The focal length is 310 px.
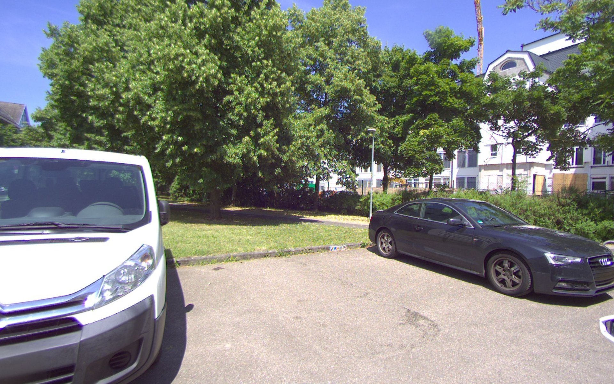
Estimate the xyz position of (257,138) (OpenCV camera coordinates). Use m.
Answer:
(-1.87, -1.92, 11.32)

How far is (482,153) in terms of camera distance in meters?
45.1

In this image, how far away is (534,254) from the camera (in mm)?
4427

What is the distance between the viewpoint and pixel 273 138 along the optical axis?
1102 cm

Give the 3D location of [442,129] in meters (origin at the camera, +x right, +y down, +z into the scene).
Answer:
(6.63, -3.09, 15.66)

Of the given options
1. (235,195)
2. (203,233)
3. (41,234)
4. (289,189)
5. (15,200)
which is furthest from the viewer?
(235,195)

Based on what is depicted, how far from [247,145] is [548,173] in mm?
44953

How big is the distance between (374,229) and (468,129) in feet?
33.7

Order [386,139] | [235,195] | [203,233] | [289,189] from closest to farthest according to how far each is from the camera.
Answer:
[203,233] < [386,139] < [289,189] < [235,195]

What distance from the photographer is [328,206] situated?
2142 cm

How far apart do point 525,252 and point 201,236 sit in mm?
7425

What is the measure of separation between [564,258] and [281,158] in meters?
9.59

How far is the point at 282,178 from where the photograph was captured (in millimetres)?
14920

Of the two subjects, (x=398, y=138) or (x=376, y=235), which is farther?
(x=398, y=138)

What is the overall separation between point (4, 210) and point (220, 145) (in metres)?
8.14

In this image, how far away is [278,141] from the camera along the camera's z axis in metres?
12.7

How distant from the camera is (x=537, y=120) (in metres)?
13.9

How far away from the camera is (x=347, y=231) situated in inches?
408

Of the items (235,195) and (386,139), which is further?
(235,195)

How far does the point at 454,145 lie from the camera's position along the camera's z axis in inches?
593

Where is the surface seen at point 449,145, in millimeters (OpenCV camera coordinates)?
(6752, -2256, 15149)

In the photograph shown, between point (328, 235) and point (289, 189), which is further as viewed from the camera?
point (289, 189)

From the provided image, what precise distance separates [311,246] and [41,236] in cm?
580
